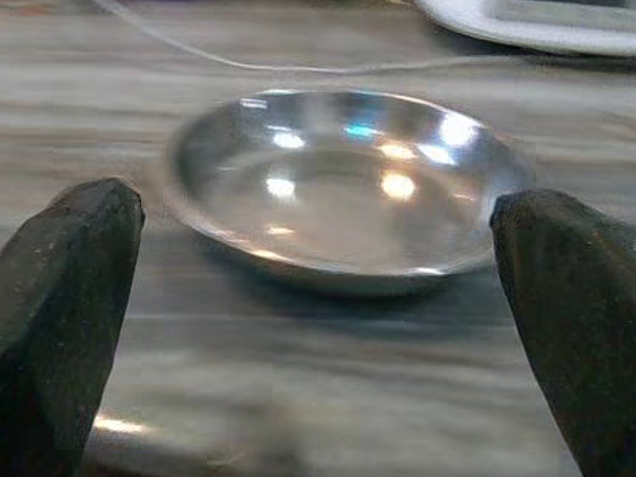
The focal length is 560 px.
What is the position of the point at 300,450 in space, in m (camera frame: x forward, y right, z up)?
(0.150, -0.005, -0.056)

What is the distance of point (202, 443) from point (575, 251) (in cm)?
10.9

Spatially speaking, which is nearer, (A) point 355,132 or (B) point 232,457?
(B) point 232,457

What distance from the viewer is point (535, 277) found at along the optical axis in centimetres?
9.2

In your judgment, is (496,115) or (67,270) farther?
(496,115)

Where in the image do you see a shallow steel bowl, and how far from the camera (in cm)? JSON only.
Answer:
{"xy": [344, 182], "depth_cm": 26.0}

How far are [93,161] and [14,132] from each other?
64 mm

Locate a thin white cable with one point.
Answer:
(246, 65)

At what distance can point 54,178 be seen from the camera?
25.1 centimetres

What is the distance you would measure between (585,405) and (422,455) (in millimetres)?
81

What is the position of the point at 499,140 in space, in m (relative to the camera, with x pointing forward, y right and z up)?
(0.248, 0.079, 0.044)

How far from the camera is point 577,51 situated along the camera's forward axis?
44.3 centimetres

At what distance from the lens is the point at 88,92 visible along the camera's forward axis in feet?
1.125

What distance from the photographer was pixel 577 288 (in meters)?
0.081

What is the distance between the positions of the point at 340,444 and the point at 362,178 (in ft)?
0.454

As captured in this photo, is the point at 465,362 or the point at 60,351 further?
the point at 465,362

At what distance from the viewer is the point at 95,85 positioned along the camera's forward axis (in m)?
0.353

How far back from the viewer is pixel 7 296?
61 mm

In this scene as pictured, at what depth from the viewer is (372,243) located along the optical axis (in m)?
0.226
